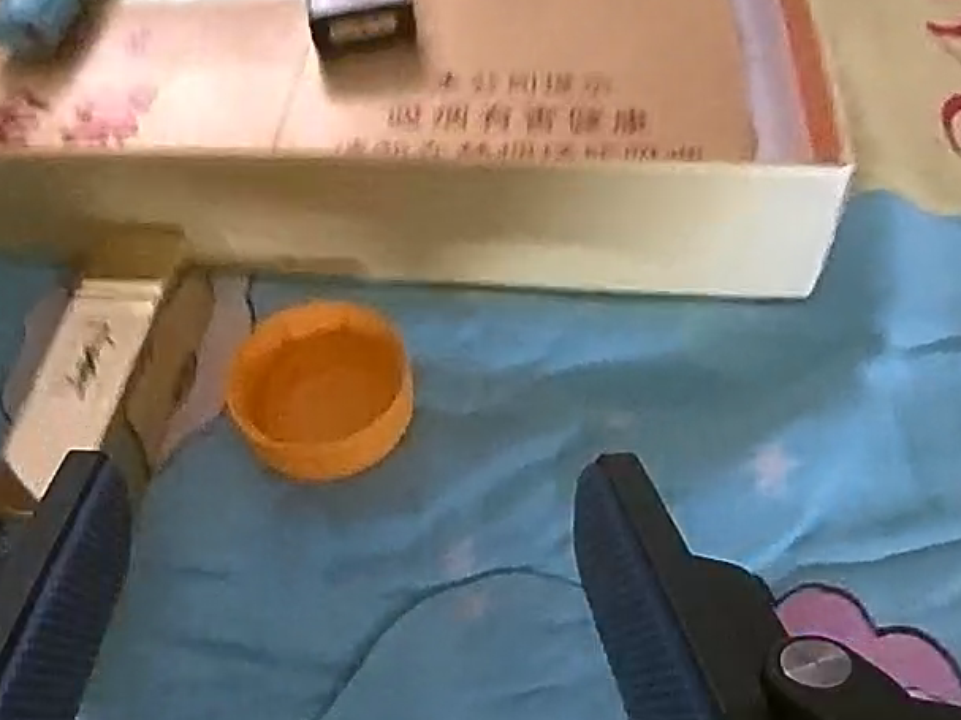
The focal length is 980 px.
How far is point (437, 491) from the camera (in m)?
0.151
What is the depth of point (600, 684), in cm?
12.6
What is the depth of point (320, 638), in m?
0.138
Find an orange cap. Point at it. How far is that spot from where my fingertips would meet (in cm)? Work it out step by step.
Where the fingertips would meet: at (368, 487), depth ≈ 12.9 cm
Orange cap: at (322, 391), depth ≈ 16.3 cm
Forward = object depth − fingertip depth = 16.3 − 12.9 = 3.4 cm
Right of the fingertips ≈ -0.7 cm
Down from the fingertips ≈ -0.7 cm
Total distance = √(forward² + right² + down²) = √(3.4² + (-0.7)² + (-0.7)²) = 3.5 cm
